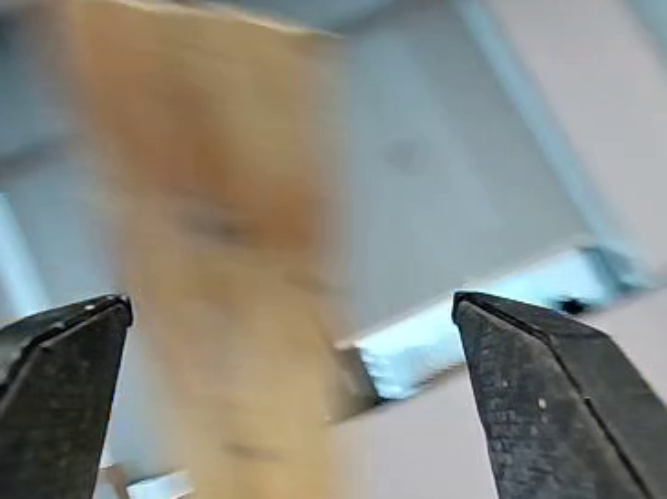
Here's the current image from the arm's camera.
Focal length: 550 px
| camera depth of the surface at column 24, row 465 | 2.5 inches |
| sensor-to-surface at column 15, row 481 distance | 2.4 inches |
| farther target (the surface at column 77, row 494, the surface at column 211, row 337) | the surface at column 211, row 337 |
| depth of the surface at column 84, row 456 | 3.0 inches |
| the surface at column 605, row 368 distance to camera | 2.7 inches |
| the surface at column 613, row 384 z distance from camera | 2.6 inches |
